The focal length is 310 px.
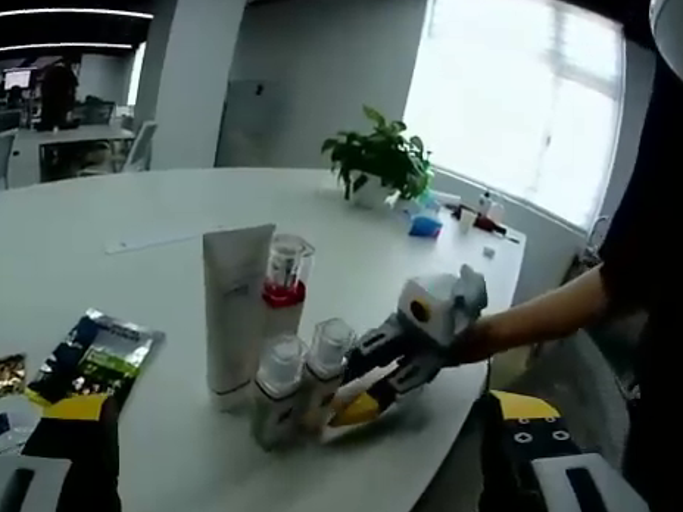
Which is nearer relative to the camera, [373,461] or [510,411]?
[510,411]

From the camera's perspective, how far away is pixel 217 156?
380.2 centimetres

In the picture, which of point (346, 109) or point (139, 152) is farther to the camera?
point (346, 109)

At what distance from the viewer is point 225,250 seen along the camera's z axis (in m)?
0.190

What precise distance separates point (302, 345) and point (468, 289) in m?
0.164

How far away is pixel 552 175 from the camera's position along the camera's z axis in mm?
1904

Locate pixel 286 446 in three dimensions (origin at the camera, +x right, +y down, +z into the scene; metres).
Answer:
(-0.046, 0.177, 0.247)

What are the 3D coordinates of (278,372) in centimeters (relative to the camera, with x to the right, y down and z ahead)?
(-4.2, 8.1, 20.2)

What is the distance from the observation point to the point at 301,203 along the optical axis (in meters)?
0.967

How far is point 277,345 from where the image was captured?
8.07 inches

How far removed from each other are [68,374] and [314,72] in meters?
3.270

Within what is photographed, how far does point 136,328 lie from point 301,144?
3.036 meters

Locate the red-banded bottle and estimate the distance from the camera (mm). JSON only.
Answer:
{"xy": [284, 289], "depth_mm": 253}

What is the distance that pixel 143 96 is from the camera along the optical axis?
7.737ft

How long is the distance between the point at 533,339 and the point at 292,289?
294mm

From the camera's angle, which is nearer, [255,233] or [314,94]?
[255,233]

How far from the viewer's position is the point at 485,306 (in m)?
0.282

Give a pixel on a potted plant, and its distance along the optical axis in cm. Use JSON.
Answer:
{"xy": [383, 158], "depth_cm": 101.8}

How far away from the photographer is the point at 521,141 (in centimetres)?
198.7
